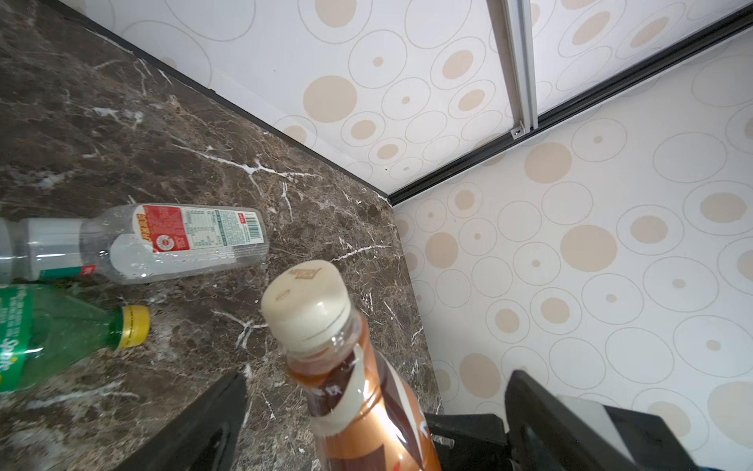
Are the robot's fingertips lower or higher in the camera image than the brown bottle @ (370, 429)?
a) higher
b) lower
a
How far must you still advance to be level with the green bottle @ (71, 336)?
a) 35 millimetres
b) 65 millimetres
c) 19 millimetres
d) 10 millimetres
b
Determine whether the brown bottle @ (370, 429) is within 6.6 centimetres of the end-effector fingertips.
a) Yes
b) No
a
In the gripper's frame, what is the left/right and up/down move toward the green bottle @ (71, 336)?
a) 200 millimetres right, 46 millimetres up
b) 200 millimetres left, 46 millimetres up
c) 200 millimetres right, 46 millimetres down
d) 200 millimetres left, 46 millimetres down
d
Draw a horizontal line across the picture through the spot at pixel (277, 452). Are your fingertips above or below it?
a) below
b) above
b
